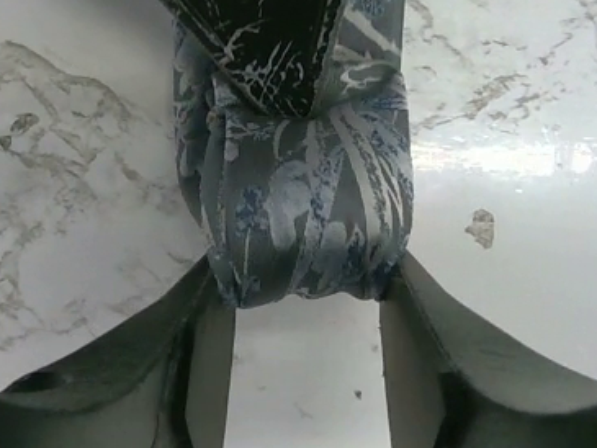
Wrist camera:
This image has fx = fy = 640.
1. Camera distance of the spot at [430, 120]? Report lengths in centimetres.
16.1 cm.
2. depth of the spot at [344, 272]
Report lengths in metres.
0.124 m.
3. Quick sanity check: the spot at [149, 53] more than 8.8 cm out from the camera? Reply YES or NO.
YES.
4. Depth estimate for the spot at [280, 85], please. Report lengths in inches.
4.5 in.
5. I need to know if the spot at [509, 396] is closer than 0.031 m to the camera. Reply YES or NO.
NO.
